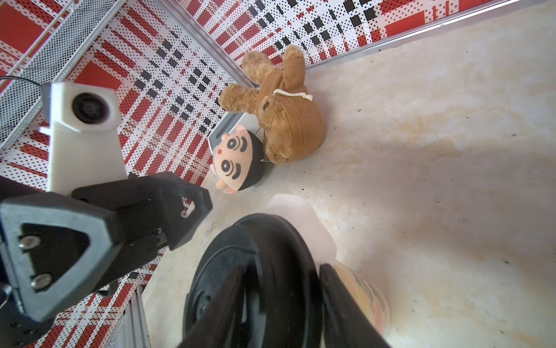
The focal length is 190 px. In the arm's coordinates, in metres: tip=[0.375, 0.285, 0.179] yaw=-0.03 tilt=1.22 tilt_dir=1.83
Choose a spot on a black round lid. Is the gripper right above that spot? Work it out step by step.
Black round lid: at (296, 323)
Where the gripper would land: (281, 282)
Gap right in the picture: about 0.010 m
Gap up in the picture: about -0.016 m
Picture right, in the arm's axes = (cos(yaw), sin(yaw)) = (cos(-0.03), sin(-0.03)) = (1.000, -0.030)
Picture up, in the arm's axes = (-sin(yaw), cos(yaw)) = (0.030, 1.000)
Move = gap right * picture right + gap up * picture up = 0.010 * (1.000, -0.030) + (-0.016) * (0.030, 1.000) = (0.010, -0.016) m
Target = tip + move = (0.375, 0.285) + (0.010, -0.016) = (0.385, 0.269) m
Distance to move = sqrt(0.010^2 + (-0.016)^2) = 0.019 m
Lined up (within 0.02 m)? 0.019 < 0.02, so yes
